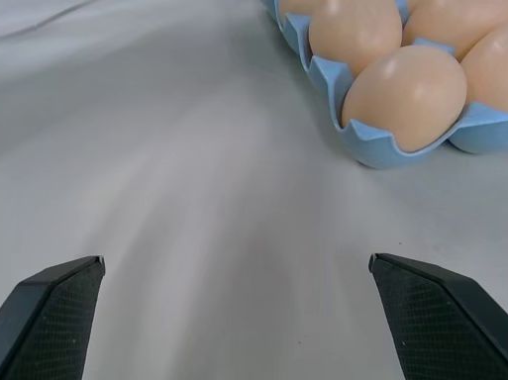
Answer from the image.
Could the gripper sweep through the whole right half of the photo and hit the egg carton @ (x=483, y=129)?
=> Yes
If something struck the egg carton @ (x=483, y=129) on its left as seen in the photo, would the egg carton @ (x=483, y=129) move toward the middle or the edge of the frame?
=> The edge
